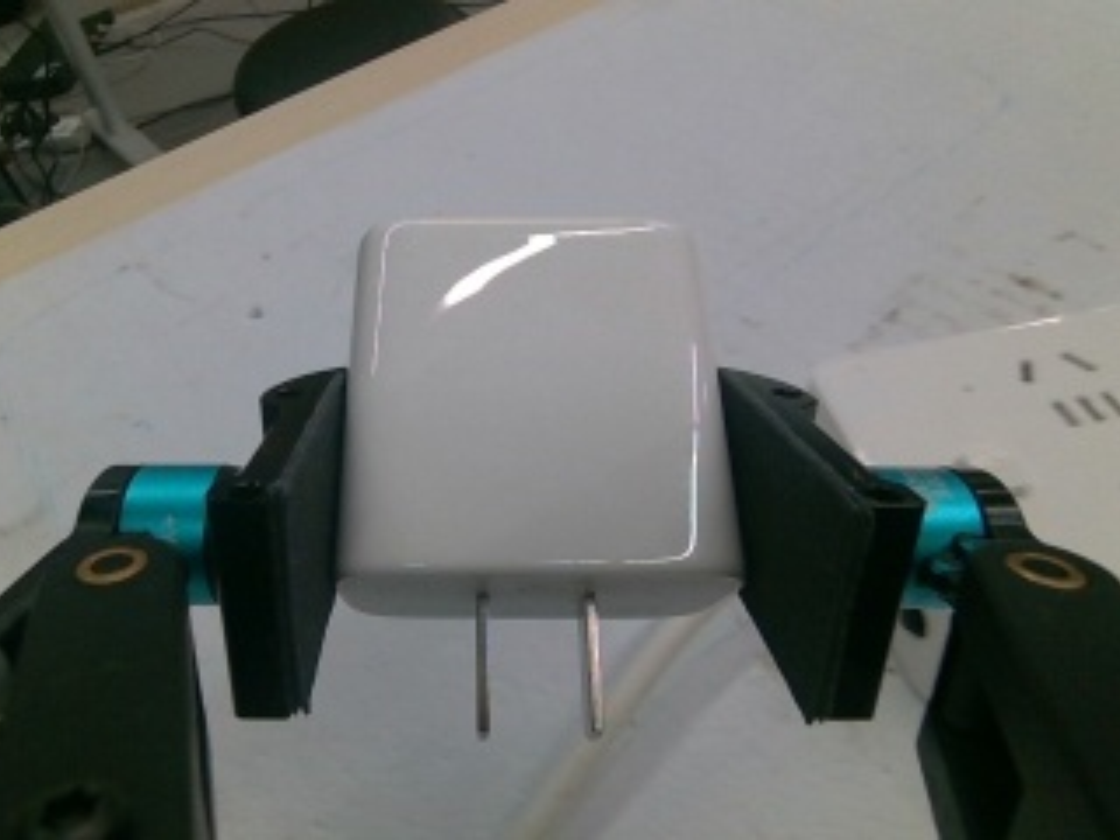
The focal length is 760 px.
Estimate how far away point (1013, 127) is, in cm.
31.0
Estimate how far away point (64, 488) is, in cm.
24.1
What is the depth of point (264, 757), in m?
0.181
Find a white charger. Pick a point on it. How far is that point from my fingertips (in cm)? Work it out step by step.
Where the fingertips would meet: pixel (529, 433), depth ≈ 11.2 cm
White charger: pixel (540, 498), depth ≈ 8.1 cm
Forward = object depth - fingertip depth = 8.1 - 11.2 = -3.1 cm
Right of the fingertips ≈ -0.2 cm
Down from the fingertips ≈ 0.6 cm
Straight-line distance = √(forward² + right² + down²) = √((-3.1)² + (-0.2)² + 0.6²) = 3.2 cm
